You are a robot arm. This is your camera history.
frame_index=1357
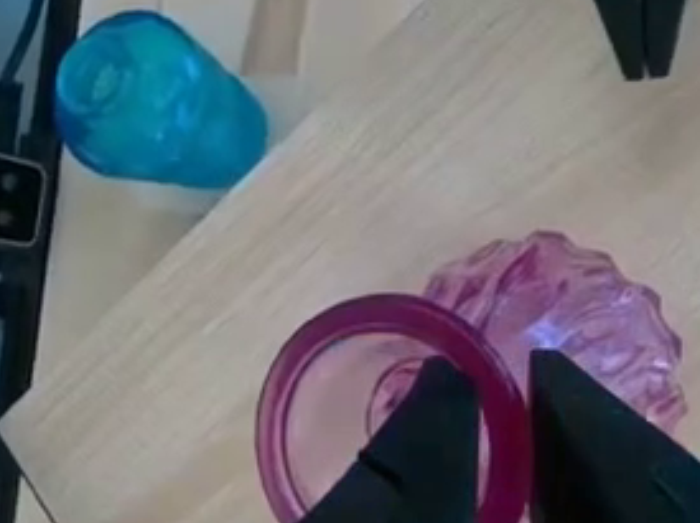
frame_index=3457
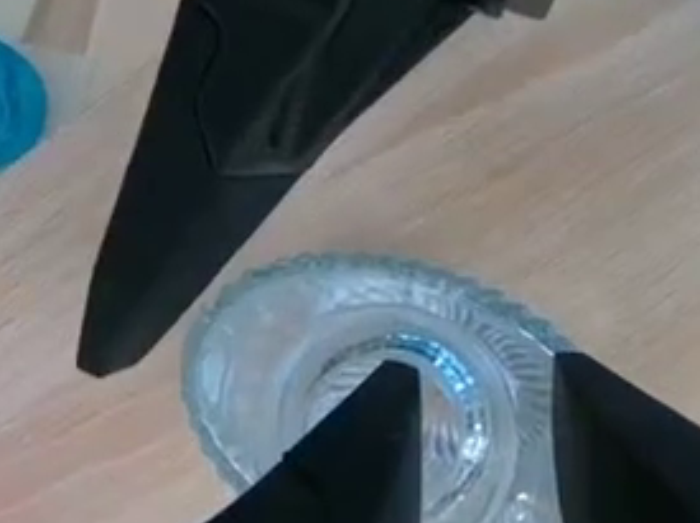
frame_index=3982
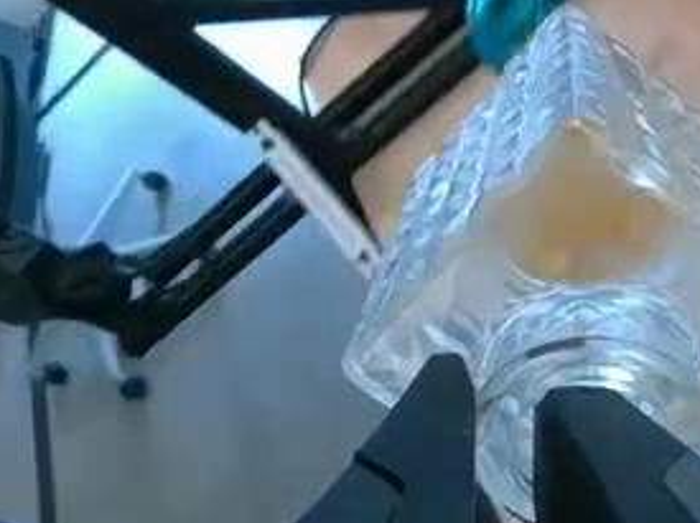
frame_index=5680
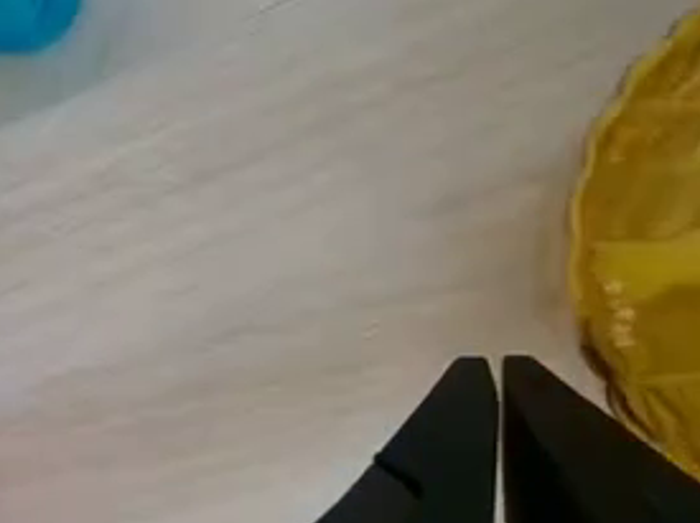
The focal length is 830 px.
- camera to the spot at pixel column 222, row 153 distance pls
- ~16.5 cm
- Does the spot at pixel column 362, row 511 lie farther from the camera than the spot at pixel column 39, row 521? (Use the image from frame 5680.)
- No
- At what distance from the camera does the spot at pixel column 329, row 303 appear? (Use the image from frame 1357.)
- ~22.7 cm
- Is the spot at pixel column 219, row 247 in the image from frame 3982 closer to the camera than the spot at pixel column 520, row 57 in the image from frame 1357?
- No
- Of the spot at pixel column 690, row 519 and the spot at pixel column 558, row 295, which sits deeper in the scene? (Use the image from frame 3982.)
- The spot at pixel column 558, row 295
